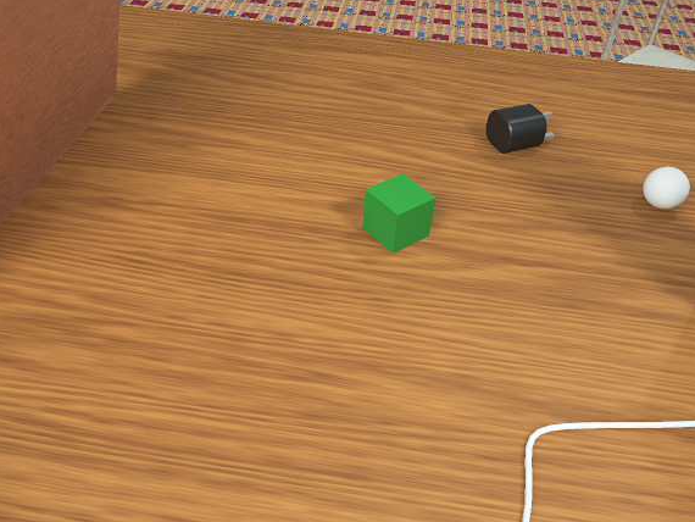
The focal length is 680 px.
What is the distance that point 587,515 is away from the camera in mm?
413

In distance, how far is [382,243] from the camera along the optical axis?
584 mm

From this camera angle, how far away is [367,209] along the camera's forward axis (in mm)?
582

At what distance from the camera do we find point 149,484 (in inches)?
16.22

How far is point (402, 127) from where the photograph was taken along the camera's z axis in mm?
727

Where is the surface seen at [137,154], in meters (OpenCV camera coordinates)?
(-0.206, -0.105, 0.663)

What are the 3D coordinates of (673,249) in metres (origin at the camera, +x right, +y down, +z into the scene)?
(0.289, -0.011, 0.602)

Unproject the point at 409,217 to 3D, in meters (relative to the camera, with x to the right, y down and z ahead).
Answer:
(0.051, -0.036, 0.560)

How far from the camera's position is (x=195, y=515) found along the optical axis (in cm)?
40.0

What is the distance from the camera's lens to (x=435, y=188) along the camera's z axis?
649 mm

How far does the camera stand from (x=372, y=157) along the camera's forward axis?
681 millimetres

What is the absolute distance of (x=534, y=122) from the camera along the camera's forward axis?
26.84 inches
